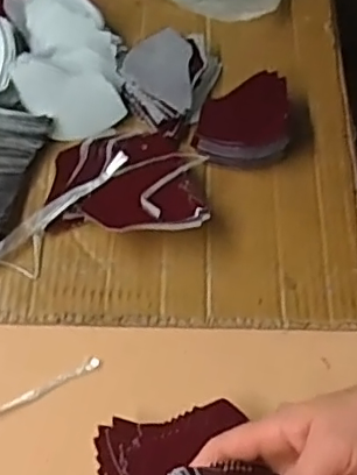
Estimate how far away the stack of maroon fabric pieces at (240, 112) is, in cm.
64.7
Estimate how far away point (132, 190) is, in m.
0.59
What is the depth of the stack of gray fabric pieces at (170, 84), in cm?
67.4
